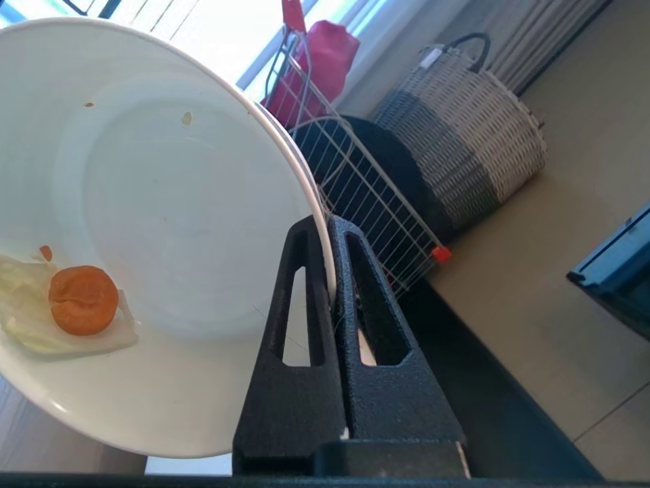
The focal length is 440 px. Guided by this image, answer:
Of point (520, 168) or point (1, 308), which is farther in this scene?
point (520, 168)

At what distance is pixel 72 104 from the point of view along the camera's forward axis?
151 millimetres

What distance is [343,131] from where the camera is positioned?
0.934 metres

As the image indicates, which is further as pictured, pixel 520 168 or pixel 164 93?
pixel 520 168

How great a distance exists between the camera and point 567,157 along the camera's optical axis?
105.4 cm

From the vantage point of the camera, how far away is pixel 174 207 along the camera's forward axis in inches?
7.08

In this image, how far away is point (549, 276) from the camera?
2.941 ft

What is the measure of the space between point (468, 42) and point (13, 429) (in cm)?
129.8

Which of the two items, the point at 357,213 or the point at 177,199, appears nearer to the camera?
the point at 177,199

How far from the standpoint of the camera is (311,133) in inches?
36.97

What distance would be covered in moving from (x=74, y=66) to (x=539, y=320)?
89.0 cm

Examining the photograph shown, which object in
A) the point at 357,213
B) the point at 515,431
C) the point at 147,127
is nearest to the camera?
the point at 147,127

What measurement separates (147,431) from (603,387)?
746 millimetres

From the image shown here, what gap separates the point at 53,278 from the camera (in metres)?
0.179

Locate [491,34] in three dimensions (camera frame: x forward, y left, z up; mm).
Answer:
(1320, -484, 616)

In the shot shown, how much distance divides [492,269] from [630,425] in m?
0.414

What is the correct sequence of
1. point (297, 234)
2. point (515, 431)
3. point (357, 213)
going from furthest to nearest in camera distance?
point (357, 213) → point (515, 431) → point (297, 234)

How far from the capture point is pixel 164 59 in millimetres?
126

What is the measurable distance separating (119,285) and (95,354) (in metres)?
0.033

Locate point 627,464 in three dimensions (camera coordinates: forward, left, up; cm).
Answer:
(63.5, -41.8, -30.6)

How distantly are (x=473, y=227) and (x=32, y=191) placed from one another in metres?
1.074

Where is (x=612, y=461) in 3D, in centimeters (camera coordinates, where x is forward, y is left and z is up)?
(64.8, -40.6, -31.0)

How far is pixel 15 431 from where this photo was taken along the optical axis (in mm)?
738
